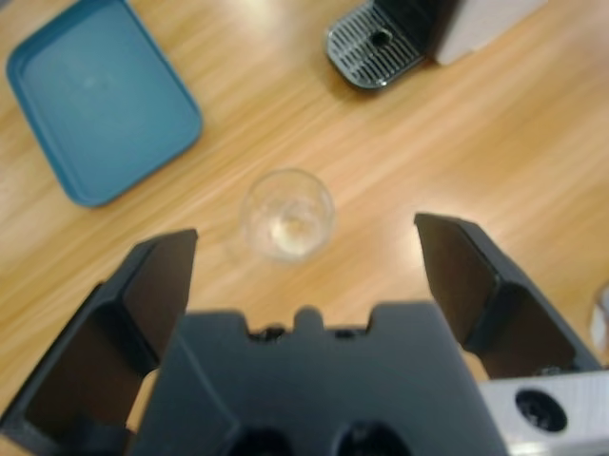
Input: closer to camera: the spot at pixel 518,299 or the spot at pixel 47,287? Reply in plain English.
Output: I'd say the spot at pixel 518,299.
Input: Depth reading at the spot at pixel 568,283 (cm)? Reply in plain English.
Output: I'd estimate 27.4 centimeters.
Input: Depth to the spot at pixel 6,146, please. Report lengths in cm. Reply in plain English.
Output: About 31.7 centimeters from the camera.
Input: Along the viewing direction, how far away is the spot at pixel 277,71 (cm)? Reply in plain English.
Output: 30.9 centimeters.
Input: what is distance of the spot at pixel 542,95 to the camera
Report lengths in cm. Reply in plain English.
Output: It's about 29.2 centimeters away.
Input: At what distance from the camera does the spot at pixel 383,106 appear (cm)? Reply in plain English.
Output: The camera is 30.0 centimeters from the spot at pixel 383,106.
Input: The spot at pixel 518,299 to the spot at pixel 6,146, how far (cm)? Reply in plain English.
Output: Around 49.5 centimeters.
Input: What is the direct line distance between the spot at pixel 542,95 and the spot at pixel 568,283 (cm)? Reply in plain English.
Output: roughly 19.7 centimeters
